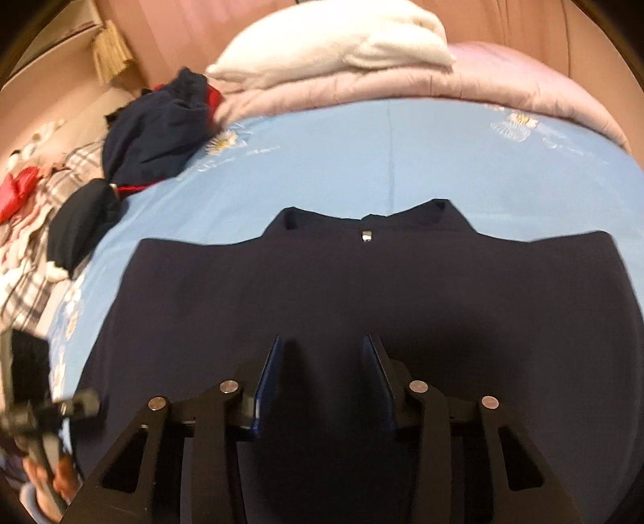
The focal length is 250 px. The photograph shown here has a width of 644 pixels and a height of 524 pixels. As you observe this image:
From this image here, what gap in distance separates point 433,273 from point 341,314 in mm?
64

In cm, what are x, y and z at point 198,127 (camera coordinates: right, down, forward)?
(-23.8, -28.5, 37.2)

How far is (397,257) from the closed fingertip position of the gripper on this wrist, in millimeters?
75

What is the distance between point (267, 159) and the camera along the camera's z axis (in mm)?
310

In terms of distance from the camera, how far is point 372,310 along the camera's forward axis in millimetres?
141

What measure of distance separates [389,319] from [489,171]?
18.8cm

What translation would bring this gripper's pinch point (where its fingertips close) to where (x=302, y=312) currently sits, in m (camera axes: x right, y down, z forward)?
(-0.013, -0.015, 0.017)

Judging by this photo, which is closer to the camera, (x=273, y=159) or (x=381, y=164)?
(x=381, y=164)

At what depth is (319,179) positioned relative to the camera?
240mm

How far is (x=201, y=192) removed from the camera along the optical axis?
1.037 feet

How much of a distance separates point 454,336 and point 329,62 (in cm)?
47.5

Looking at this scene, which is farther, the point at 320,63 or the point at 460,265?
the point at 320,63

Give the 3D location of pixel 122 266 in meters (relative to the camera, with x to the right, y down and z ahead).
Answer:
(-0.290, -0.014, 0.276)

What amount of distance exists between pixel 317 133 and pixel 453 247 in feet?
0.859

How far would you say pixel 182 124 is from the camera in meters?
0.349

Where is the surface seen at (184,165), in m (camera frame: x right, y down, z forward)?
(-0.282, -0.228, 0.418)

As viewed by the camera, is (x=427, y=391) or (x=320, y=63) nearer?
(x=427, y=391)

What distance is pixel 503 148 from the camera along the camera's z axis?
0.206 meters

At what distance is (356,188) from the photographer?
21.6 centimetres

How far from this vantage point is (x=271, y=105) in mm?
406

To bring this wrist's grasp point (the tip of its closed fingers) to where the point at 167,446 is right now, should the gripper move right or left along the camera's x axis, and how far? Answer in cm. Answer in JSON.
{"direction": "left", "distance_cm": 4.7}

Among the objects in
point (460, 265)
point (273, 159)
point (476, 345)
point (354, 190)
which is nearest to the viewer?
point (476, 345)

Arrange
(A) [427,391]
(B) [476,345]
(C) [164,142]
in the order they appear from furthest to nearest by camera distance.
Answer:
(C) [164,142], (B) [476,345], (A) [427,391]

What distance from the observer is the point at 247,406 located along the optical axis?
72 mm

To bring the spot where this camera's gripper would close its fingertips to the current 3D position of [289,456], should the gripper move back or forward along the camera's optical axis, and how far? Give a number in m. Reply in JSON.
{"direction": "back", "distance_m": 0.028}

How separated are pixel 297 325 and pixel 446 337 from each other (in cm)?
8.6

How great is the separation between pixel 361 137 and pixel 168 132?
14.58 inches
